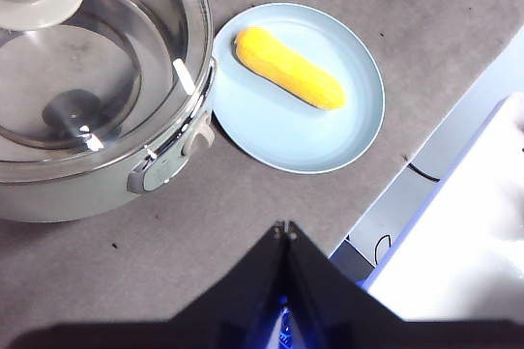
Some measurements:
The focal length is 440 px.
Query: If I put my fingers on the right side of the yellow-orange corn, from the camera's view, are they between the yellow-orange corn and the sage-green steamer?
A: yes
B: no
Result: B
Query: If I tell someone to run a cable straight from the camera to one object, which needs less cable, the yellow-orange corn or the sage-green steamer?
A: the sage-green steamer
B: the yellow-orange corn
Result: A
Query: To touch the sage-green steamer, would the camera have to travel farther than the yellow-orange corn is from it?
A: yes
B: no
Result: B
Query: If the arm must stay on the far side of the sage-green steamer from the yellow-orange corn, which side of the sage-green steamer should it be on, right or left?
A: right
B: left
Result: B
